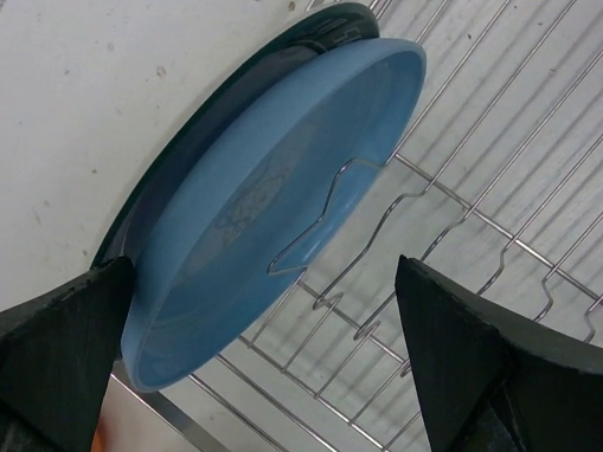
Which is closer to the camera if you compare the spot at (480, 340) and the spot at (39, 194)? The spot at (480, 340).
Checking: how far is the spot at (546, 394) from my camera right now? 74 mm.
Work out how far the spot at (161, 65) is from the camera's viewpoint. 337 mm.
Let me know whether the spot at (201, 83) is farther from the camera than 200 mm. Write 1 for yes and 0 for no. 1
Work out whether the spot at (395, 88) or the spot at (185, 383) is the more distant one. The spot at (185, 383).
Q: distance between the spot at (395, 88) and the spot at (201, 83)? 166 mm.
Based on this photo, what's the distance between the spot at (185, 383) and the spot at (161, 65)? 256 mm.
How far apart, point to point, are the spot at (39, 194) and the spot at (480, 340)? 387 mm.
